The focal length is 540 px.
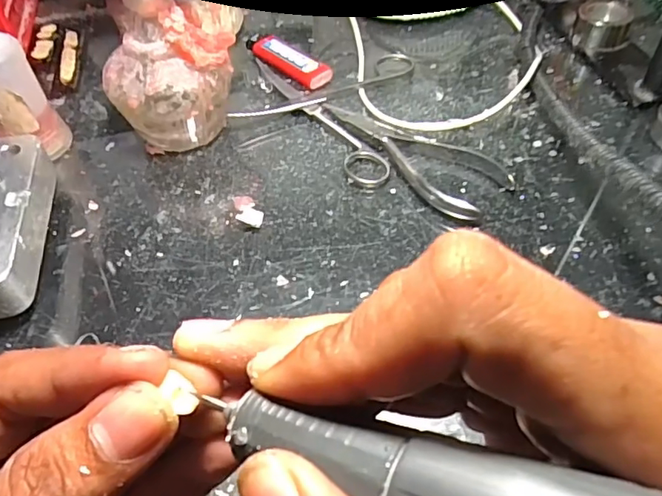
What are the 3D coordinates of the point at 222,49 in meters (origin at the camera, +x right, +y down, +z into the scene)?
(-0.063, -0.114, 0.311)

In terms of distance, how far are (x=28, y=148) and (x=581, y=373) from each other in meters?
0.306

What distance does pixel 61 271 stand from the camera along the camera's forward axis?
11.38 inches

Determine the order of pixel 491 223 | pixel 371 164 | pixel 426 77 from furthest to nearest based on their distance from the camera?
pixel 426 77, pixel 371 164, pixel 491 223

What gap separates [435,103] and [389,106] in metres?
0.031

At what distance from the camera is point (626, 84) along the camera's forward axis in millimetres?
364

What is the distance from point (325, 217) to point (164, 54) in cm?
12.6

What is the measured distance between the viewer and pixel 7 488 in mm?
109

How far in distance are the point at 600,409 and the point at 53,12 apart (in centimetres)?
53.4

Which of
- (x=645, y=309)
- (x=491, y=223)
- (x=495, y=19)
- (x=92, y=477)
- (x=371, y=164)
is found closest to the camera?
(x=92, y=477)

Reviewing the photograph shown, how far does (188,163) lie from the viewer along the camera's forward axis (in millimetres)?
338

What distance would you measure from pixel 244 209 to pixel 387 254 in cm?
8.4

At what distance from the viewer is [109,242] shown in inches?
11.69

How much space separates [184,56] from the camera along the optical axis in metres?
0.298

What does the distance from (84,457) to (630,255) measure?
26.8 centimetres

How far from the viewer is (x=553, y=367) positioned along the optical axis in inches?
3.05

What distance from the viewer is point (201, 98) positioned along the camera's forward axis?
0.308 m

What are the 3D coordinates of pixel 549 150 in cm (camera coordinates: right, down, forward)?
(13.4, -6.0, 33.1)

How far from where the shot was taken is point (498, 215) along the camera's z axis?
30.0 centimetres

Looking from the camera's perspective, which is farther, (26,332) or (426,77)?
(426,77)

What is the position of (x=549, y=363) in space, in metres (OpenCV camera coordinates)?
(0.031, 0.016, 0.077)

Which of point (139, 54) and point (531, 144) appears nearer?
point (139, 54)

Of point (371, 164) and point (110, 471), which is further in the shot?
point (371, 164)
